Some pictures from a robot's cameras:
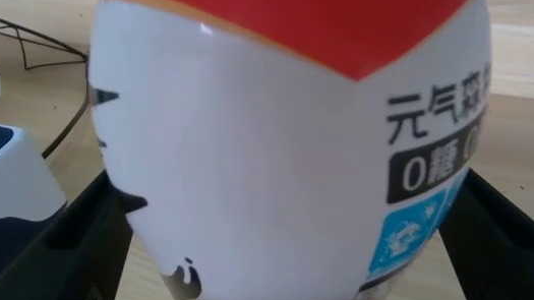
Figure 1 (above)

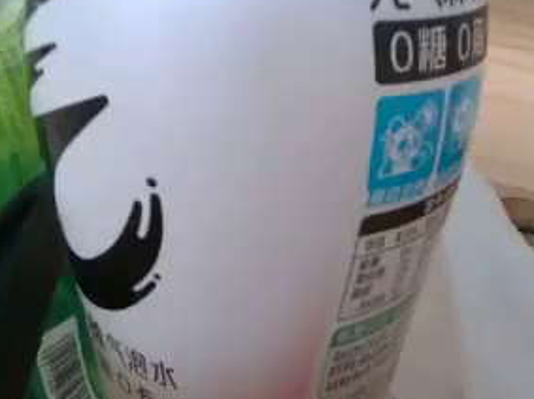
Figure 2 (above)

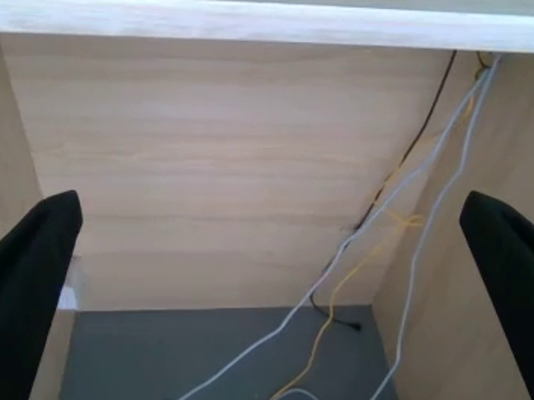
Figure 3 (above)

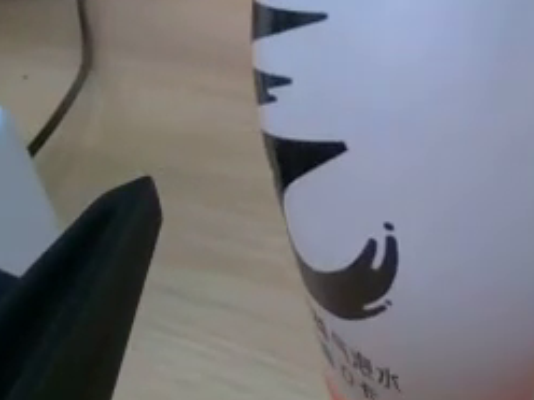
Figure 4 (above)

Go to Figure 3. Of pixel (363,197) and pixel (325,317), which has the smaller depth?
I'd say pixel (363,197).
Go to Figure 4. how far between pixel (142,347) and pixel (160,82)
approx 19 centimeters
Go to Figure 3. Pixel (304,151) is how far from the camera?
The camera is 87 centimeters from pixel (304,151).
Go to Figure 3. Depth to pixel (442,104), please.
That's 82 centimeters.
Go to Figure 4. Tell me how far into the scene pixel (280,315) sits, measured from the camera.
Around 25 centimeters.
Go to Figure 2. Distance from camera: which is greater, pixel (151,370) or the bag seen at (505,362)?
The bag seen at (505,362) is the farther one.
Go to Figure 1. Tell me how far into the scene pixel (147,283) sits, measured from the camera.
Roughly 19 centimeters.
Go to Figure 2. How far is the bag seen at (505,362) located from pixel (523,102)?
About 25 centimeters, straight-line.
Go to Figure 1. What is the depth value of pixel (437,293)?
Estimated at 19 centimeters.
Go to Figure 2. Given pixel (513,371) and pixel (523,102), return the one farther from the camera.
Pixel (523,102), it's more distant.
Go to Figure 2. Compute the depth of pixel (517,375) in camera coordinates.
16 centimeters from the camera.
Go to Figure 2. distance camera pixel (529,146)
Its depth is about 38 centimeters.
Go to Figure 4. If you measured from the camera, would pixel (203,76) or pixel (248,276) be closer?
Pixel (248,276) is nearer.
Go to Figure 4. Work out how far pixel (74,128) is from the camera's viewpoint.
About 38 centimeters.
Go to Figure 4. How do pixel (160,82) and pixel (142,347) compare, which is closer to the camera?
Pixel (142,347) is nearer the lens.
